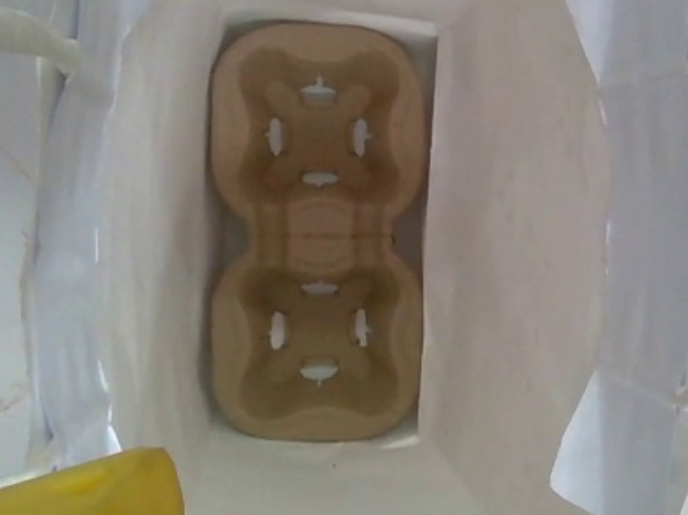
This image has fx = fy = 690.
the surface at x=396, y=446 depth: 344 mm.
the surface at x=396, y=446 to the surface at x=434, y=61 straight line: 197 mm.
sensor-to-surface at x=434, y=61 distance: 351 mm.
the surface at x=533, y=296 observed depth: 235 mm.
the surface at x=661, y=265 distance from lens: 157 mm.
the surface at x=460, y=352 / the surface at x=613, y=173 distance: 151 mm.
